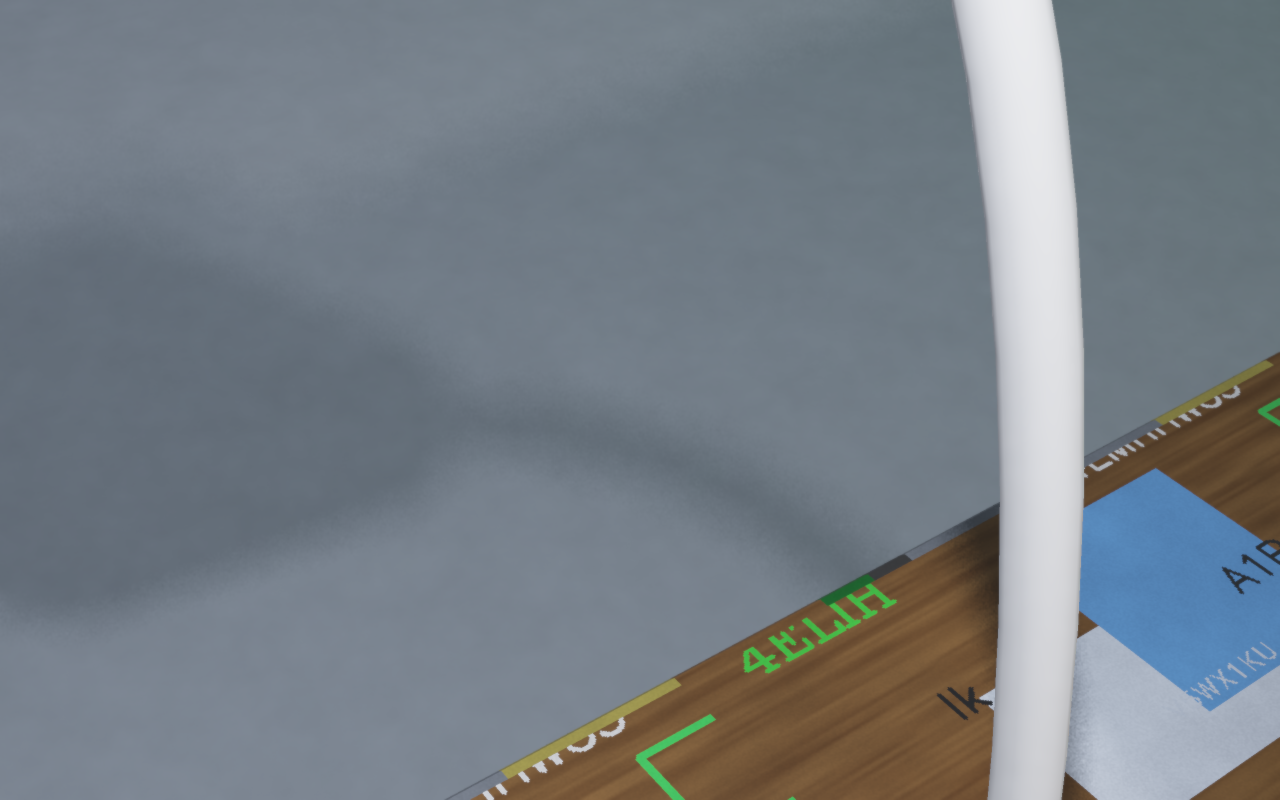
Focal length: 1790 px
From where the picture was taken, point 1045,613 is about 0.28 metres away.
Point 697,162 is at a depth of 1.91 metres.
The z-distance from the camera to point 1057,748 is 0.30 metres.
